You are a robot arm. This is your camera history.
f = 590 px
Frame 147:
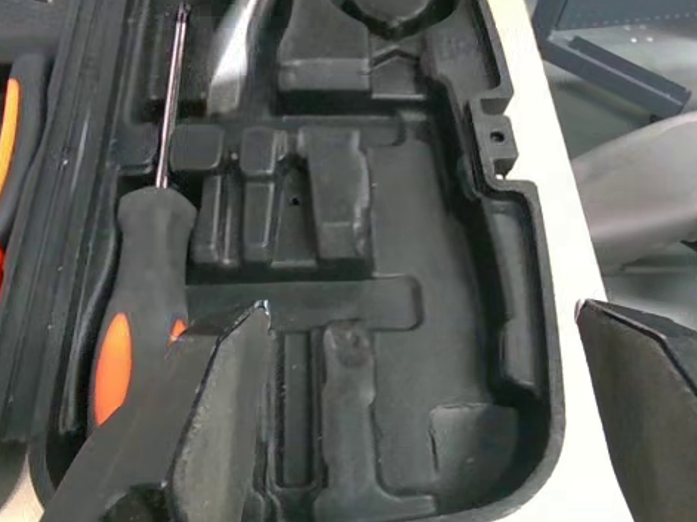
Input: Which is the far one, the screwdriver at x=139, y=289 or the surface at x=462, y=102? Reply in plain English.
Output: I'd go with the surface at x=462, y=102.
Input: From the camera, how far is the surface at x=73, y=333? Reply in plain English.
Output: It's roughly 168 mm from the lens.
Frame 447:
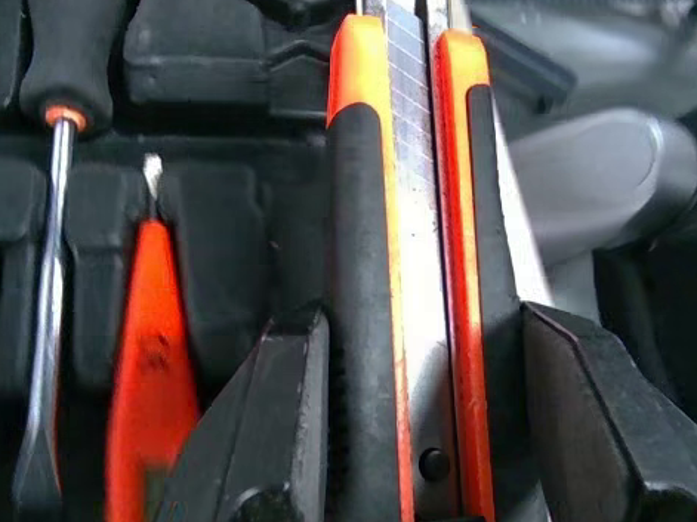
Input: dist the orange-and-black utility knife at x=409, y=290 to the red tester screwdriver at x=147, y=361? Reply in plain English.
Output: Around 56 mm, point to point.
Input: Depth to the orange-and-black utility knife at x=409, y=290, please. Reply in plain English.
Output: Roughly 98 mm.
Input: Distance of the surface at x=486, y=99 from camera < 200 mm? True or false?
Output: True.
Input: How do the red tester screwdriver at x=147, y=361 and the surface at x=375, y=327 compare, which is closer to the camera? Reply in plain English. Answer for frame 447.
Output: The surface at x=375, y=327 is closest.
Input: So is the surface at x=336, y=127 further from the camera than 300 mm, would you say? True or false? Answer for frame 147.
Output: False.
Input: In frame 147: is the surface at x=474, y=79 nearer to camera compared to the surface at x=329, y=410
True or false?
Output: False.
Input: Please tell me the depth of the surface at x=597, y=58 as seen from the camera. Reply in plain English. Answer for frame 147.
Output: Roughly 1017 mm from the viewpoint.
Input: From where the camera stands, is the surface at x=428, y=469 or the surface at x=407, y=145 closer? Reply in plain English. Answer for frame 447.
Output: That's the surface at x=428, y=469.
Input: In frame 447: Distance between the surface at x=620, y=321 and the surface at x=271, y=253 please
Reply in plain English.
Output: roughly 312 mm
